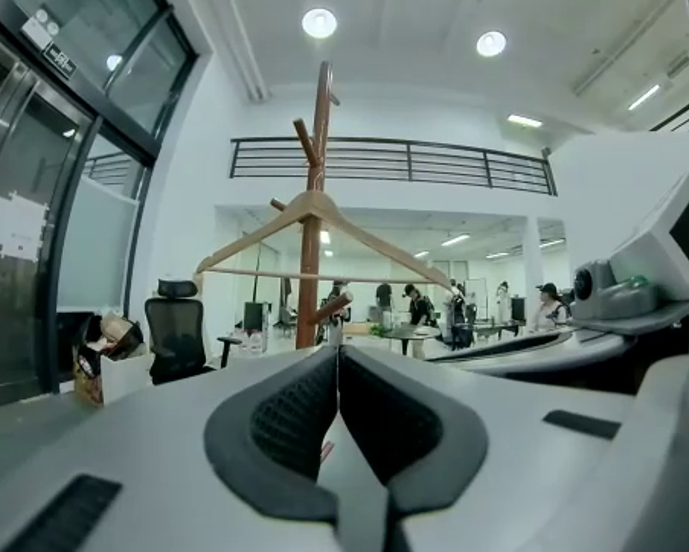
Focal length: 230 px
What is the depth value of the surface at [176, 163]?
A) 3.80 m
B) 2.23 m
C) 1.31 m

B

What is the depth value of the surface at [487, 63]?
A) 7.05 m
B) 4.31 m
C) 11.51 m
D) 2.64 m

D

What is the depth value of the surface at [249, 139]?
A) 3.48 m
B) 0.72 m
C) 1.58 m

A

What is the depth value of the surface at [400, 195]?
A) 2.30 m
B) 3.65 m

B

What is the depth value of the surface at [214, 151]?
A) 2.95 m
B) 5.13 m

A

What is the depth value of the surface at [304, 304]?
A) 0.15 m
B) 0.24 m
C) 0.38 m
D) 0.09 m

C

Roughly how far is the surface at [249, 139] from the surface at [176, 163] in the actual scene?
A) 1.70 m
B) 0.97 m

A

